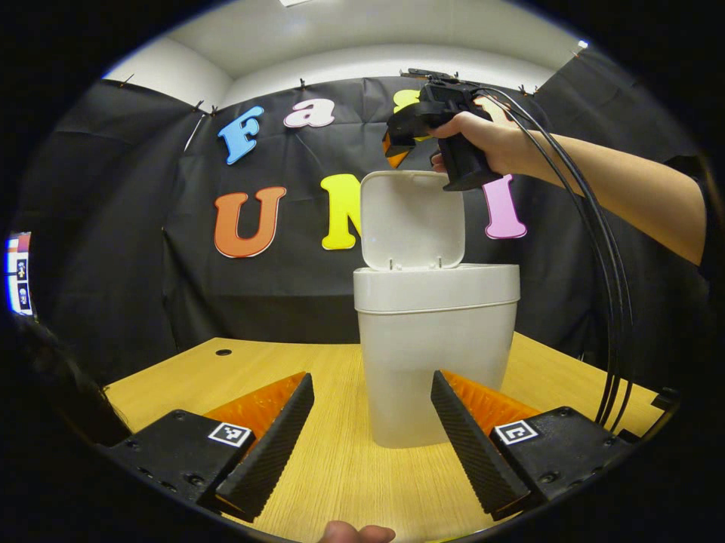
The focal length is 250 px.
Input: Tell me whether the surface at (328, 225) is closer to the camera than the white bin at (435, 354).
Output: No.
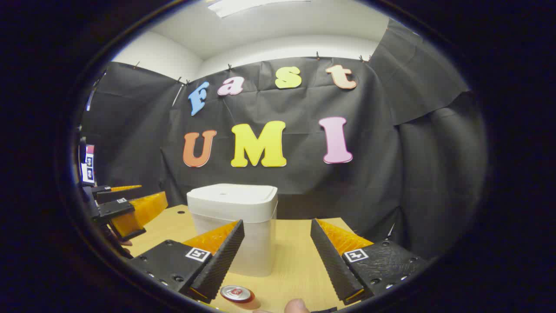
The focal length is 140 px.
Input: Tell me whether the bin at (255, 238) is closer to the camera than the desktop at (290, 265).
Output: Yes.
